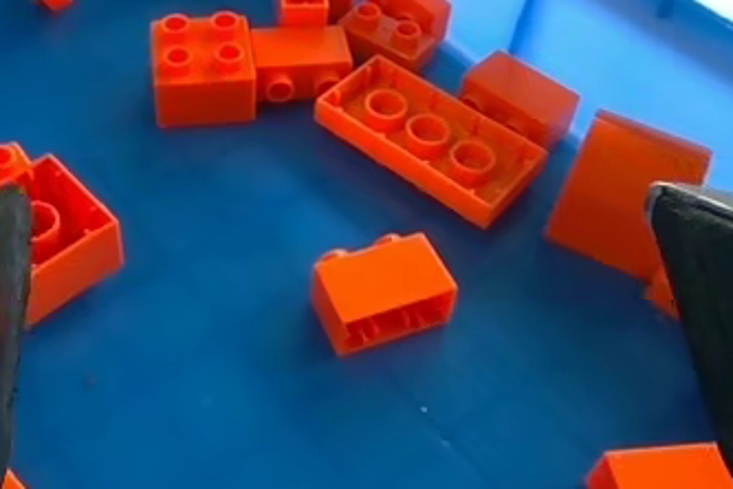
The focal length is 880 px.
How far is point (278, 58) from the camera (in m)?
0.267
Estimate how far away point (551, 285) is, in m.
0.225
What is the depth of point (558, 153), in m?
0.256
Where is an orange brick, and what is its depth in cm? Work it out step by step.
Position in the image: (599, 210)
Edges: (598, 261), (656, 130)
Size in the image = √((656 − 598)² + (261 − 130)²) = 143 px
Actual size ≈ 3.8 cm
Distance from the camera = focal length × actual size / size in the image = 880 × 3.8 / 143 = 23.4 cm
